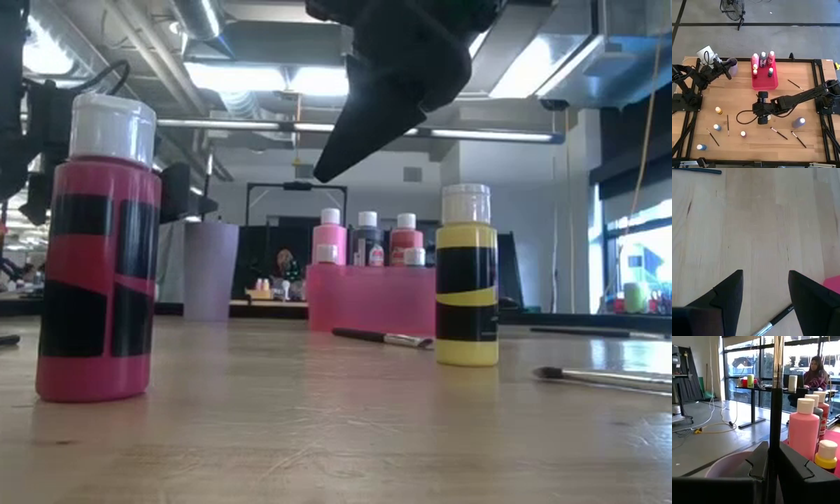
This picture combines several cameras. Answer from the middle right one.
From the fingertips, the distance to the brush at (774, 320) comes to 5.5 inches.
